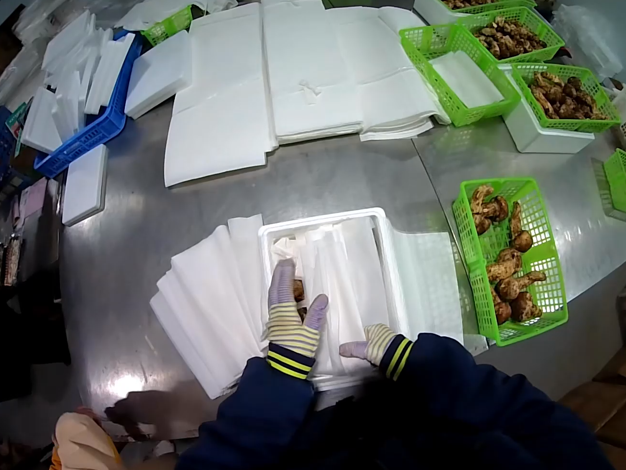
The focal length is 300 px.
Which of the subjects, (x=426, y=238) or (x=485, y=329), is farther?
(x=426, y=238)

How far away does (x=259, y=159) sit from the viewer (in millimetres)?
663

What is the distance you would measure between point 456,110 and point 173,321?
830 mm

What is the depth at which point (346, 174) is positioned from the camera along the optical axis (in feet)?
2.152

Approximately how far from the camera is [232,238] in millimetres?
595

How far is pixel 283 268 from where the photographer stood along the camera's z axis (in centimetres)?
40.5

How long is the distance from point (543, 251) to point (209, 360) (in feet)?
2.479

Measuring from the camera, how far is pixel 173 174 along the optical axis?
2.207 ft

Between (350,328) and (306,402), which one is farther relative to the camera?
(350,328)

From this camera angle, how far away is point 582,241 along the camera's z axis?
57.7 cm

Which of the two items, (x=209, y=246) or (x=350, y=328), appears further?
(x=209, y=246)

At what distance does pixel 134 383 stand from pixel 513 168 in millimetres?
1134

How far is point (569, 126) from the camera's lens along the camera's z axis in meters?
0.515

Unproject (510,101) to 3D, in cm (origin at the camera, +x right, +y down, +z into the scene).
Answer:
(52.4, -38.5, 61.7)

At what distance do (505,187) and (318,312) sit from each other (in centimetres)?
50.1

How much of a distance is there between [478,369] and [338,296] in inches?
9.38

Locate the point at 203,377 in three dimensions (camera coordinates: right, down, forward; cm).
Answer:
(-23.4, 28.6, 52.9)

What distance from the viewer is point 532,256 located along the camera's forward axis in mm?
552

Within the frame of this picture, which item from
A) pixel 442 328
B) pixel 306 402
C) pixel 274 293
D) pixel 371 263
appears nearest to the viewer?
pixel 306 402

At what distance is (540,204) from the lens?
0.516m

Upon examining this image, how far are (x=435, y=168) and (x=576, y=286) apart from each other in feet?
1.712

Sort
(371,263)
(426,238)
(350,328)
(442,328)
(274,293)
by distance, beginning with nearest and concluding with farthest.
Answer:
(274,293)
(350,328)
(371,263)
(442,328)
(426,238)

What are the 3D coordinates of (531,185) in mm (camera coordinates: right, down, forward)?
(506, -131, 549)
